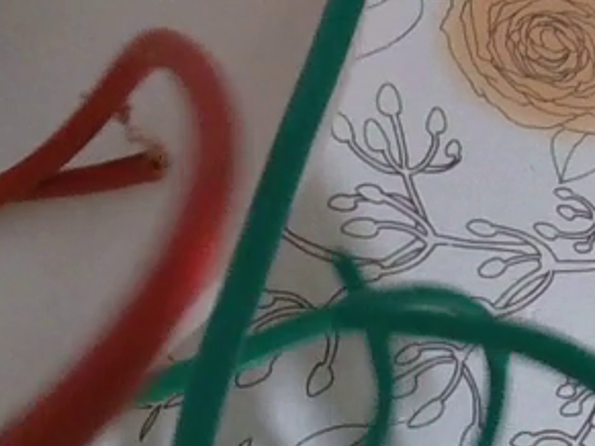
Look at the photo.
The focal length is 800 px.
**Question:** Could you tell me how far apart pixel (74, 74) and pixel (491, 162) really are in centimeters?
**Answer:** 6.6 cm or so.

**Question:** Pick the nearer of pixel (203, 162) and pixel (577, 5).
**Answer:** Pixel (203, 162) is closest.

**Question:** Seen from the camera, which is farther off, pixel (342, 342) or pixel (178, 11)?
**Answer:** It would be pixel (178, 11).

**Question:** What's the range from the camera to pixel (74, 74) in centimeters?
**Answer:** I'd say 12.8 cm.

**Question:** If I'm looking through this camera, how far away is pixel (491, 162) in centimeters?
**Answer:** 12.9 cm from the camera.

